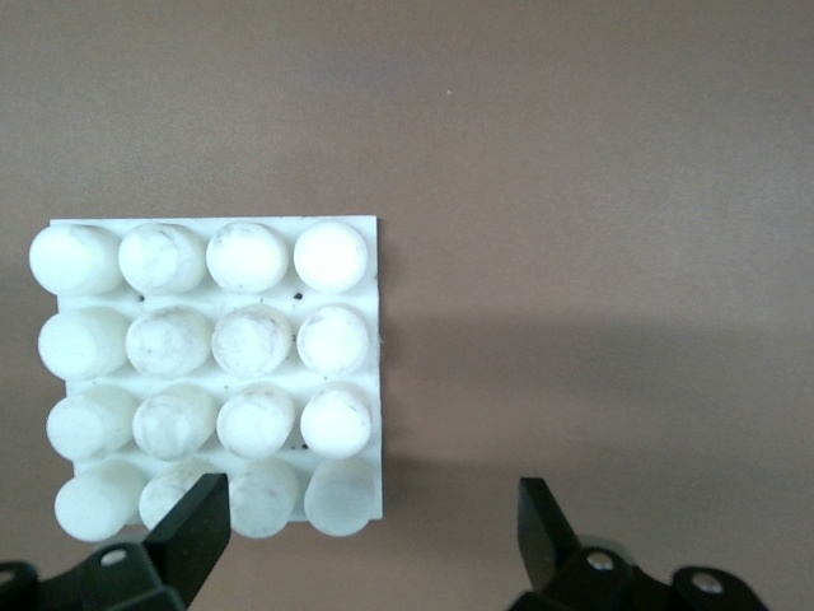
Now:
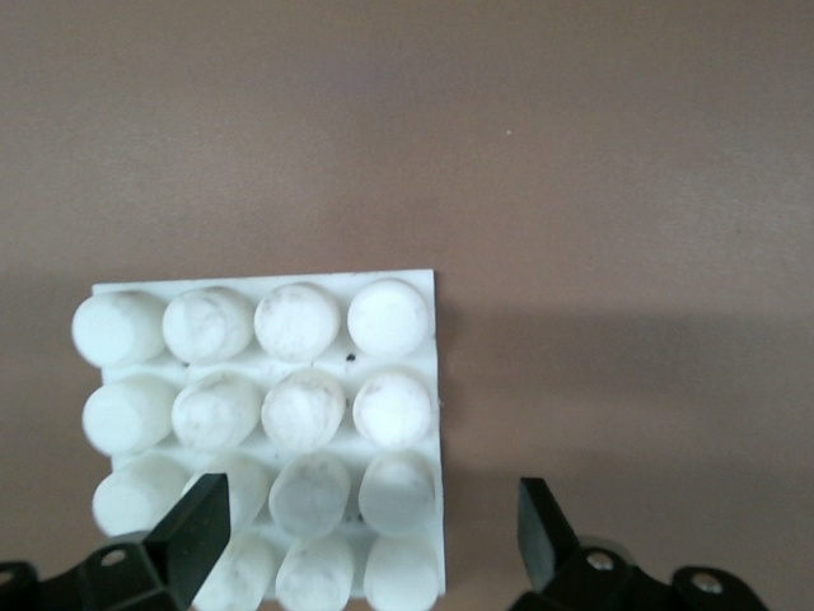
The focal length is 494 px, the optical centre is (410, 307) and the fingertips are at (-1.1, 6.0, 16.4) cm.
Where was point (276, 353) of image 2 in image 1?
[226, 285]
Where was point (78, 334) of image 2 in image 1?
[34, 261]
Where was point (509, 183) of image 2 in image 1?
[449, 140]
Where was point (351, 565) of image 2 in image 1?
[293, 487]
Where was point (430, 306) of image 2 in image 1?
[372, 248]
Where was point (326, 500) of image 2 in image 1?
[270, 426]
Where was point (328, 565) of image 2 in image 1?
[272, 484]
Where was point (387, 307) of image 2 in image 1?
[330, 244]
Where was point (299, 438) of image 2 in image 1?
[246, 364]
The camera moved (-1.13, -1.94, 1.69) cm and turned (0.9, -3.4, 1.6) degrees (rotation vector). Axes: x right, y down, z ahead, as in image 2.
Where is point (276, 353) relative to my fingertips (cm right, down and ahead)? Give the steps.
Same point in image 1: (226, 285)
Lens distortion: small
Corrected for the turn = (226, 285) rotated by (-0.9, 3.4, -1.6) degrees = (258, 298)
Shift in y = 298 - 353 = -55 px
Pixels from centre = 298 - 307 = -9 px
Depth = (focal length * move down - pixels from centre * move ahead) / shift = (494 * (-1.94) - (-9) * 1.69) / (-55) = (-958.36 - (-15.21)) / (-55) = -943.15 / (-55) = 17.1 cm
Right of the camera = (x - centre x) * depth / focal length = (276 - 410) * 17.1 / 494 = -4.6 cm
Down from the camera = (y - centre y) * depth / focal length = (353 - 307) * 17.1 / 494 = 1.6 cm
Offset = (right, down, depth) - fingertips = (-4.6, 1.6, 17.1) - (-1.1, 6.0, 16.4) = (-3.5, -4.4, 0.7) cm
Between the fingers? no
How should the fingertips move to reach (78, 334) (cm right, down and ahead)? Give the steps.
Same point in image 1: (34, 261)
Lens distortion: small
Corrected for the turn = (34, 261) rotated by (-0.9, 3.4, -1.6) degrees = (78, 280)
Shift in y = 280 - 334 = -54 px
Pixels from centre = 280 - 307 = -27 px
Depth = (focal length * move down - pixels from centre * move ahead) / shift = (494 * (-1.94) - (-27) * 1.69) / (-54) = (-958.36 - (-45.63)) / (-54) = -912.73 / (-54) = 16.9 cm
Right of the camera = (x - centre x) * depth / focal length = (78 - 410) * 16.9 / 494 = -11.4 cm
Down from the camera = (y - centre y) * depth / focal length = (334 - 307) * 16.9 / 494 = 0.9 cm
Offset = (right, down, depth) - fingertips = (-11.4, 0.9, 16.9) - (-1.1, 6.0, 16.4) = (-10.3, -5.1, 0.5) cm
Between the fingers? no
